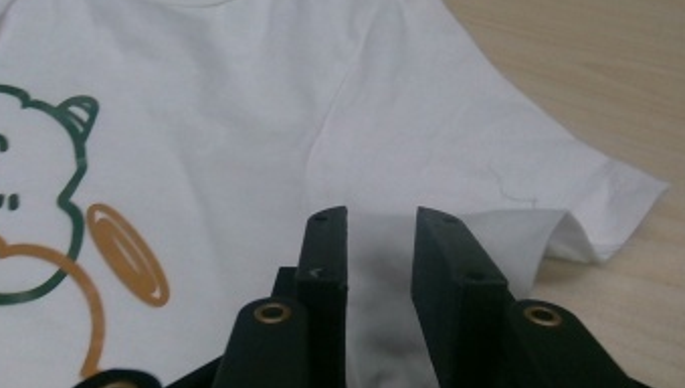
What is the distance between pixel (x=427, y=364) and pixel (x=487, y=7), measured point to point (centimetres)? Tell me briefly. Answer: Roughly 16.3 cm.
Find the distance between pixel (x=237, y=257) and pixel (x=328, y=239). (Unit: centimetres) Tell me briefly. Answer: They're about 5.8 cm apart.
Depth estimate for pixel (x=237, y=257), please. (Unit: centimetres) Tell me briefly. Answer: 13.4 cm or so.
how far away is pixel (x=328, y=239) from the camera in this shot
(Unit: centimetres) Tell me briefly. Answer: 8.5 cm from the camera.
From this vantage point, how far off is pixel (x=483, y=283) (centimetres)? Tell me briefly. Answer: 7.0 cm, roughly.
Of pixel (x=498, y=120) and pixel (x=427, y=364), which is a longer way from the camera? Tell me briefly. Answer: The farther one is pixel (x=498, y=120).
At what distance from the camera does pixel (x=469, y=114) appear (centimetres)? Tell me briefly. Answer: Roughly 16.1 cm from the viewpoint.
